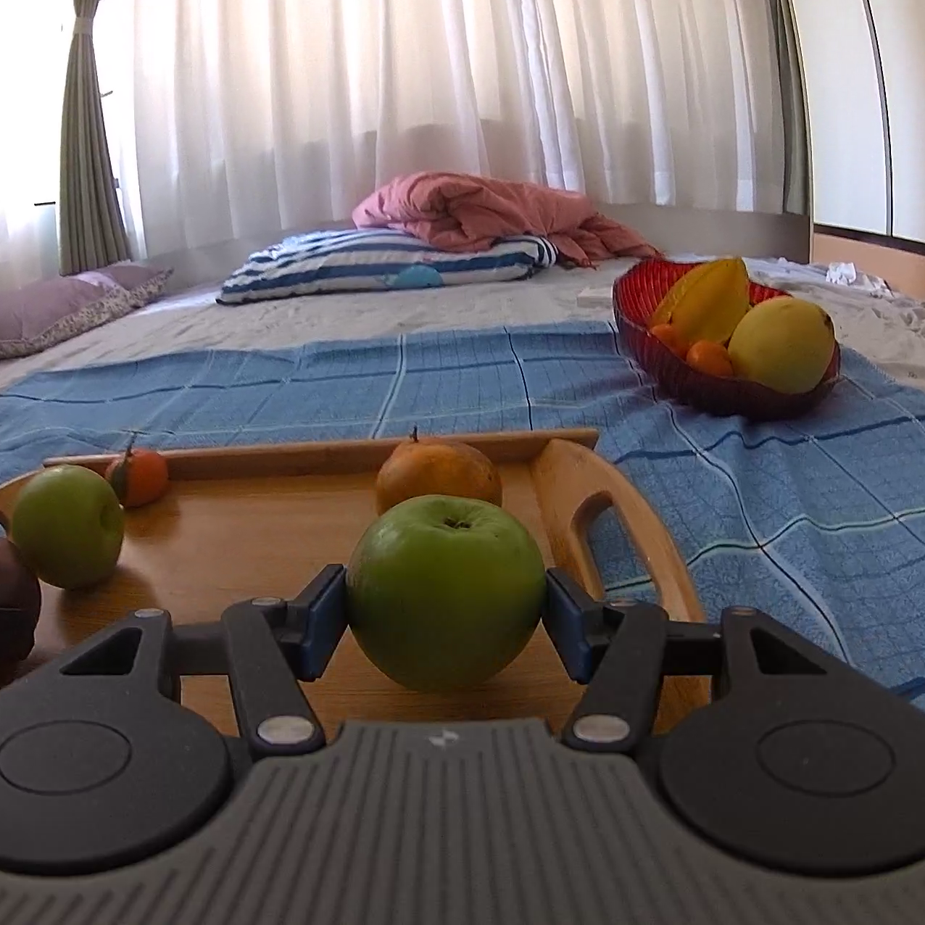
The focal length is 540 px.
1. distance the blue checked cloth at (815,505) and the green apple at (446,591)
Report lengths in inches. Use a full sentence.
Taking depth into account, the blue checked cloth at (815,505) and the green apple at (446,591) are 9.4 in apart.
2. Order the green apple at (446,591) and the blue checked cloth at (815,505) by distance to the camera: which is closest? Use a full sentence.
When the green apple at (446,591) and the blue checked cloth at (815,505) are compared by distance to the camera, the closer is the green apple.
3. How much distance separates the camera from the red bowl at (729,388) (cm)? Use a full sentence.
Relative to the camera, the red bowl at (729,388) sits at a depth of 35.7 cm.
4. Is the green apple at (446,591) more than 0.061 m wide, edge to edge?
No.
